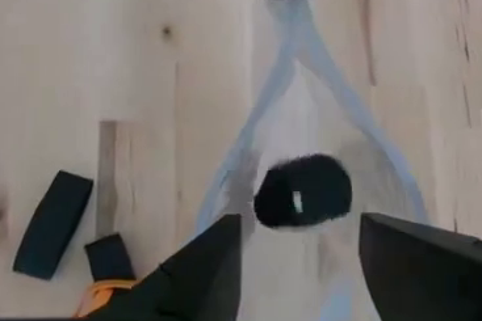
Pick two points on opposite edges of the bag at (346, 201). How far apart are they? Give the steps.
Actual size: about 14.4 cm
Edge pixels: (216, 172), (426, 220)
Apparent size = sqrt((426 - 216)^2 + (220 - 172)^2) = 215 px
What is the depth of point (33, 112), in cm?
24.0
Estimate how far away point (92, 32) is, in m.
0.255
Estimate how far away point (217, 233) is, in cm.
8.9
